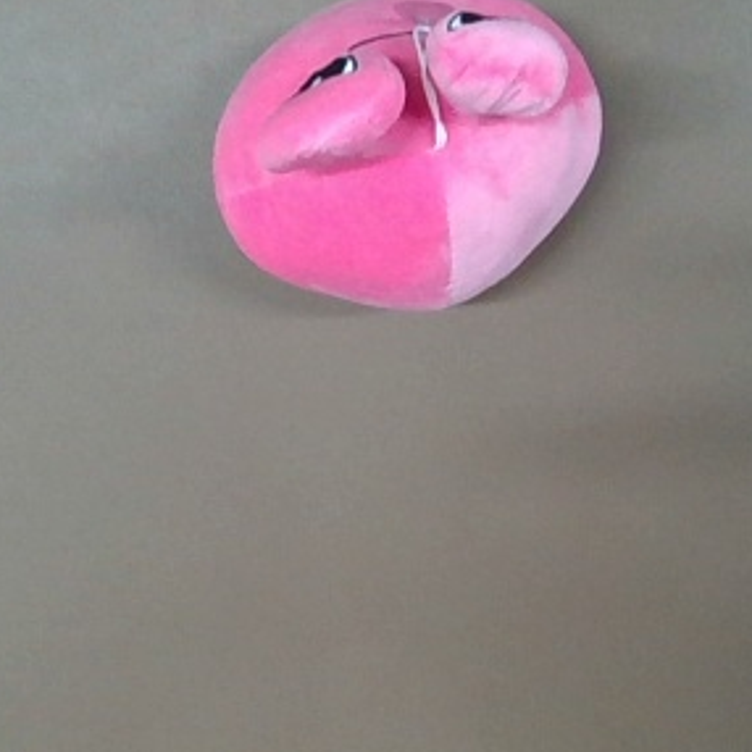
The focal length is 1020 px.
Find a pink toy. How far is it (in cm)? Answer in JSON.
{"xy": [403, 145], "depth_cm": 42.7}
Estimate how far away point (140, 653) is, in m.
0.66
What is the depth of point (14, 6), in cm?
56.2
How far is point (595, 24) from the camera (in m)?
0.55
